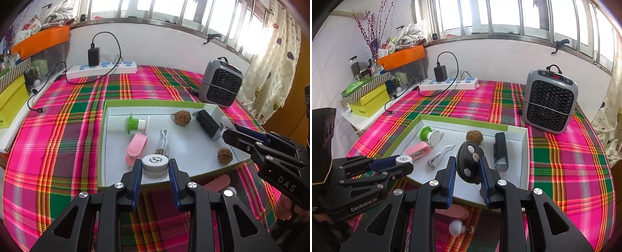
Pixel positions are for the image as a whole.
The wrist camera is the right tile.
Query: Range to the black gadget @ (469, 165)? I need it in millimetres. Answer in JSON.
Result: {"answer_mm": 118}
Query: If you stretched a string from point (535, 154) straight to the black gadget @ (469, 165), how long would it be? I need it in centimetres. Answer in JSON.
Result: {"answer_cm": 15.0}
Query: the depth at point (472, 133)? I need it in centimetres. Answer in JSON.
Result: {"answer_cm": 21.3}
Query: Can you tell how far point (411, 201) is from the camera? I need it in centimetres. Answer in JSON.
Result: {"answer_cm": 6.1}
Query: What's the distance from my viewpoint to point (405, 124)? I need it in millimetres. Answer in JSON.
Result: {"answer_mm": 306}
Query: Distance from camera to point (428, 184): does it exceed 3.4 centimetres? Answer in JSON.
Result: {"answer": true}
